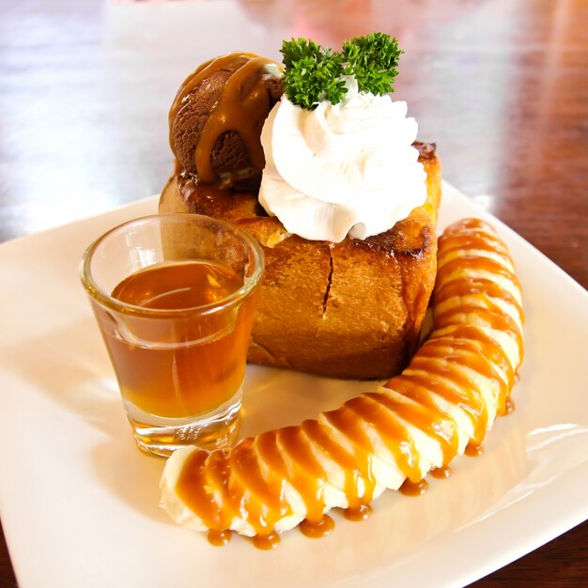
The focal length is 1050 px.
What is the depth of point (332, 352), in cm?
35.3
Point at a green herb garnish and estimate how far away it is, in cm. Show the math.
Position in the image: (332, 65)
Opposite edges: (284, 77), (398, 58)
Apparent size = sqrt((398 - 284)**2 + (77 - 58)**2) = 116 px
True size ~ 3.5 cm
Depth = focal length * true size / apparent size = 1050 * 3.5 / 116 = 31.7 cm
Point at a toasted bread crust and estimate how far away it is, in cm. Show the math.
Position in the image: (332, 283)
Opposite edges: (160, 209), (423, 317)
Apparent size = sqrt((423 - 160)**2 + (317 - 209)**2) = 284 px
True size ~ 9.2 cm
Depth = focal length * true size / apparent size = 1050 * 9.2 / 284 = 34.0 cm
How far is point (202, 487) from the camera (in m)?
0.296
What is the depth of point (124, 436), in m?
0.330
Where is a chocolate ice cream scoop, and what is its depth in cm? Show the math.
Position in the image: (224, 119)
Opposite edges: (206, 182), (244, 54)
Apparent size = sqrt((244 - 206)**2 + (182 - 54)**2) = 134 px
True size ~ 4.3 cm
Depth = focal length * true size / apparent size = 1050 * 4.3 / 134 = 33.7 cm
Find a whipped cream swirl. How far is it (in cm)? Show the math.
Position in the image: (342, 165)
Opposite edges: (263, 175), (417, 158)
Apparent size = sqrt((417 - 263)**2 + (175 - 158)**2) = 155 px
True size ~ 4.8 cm
Depth = focal length * true size / apparent size = 1050 * 4.8 / 155 = 32.5 cm
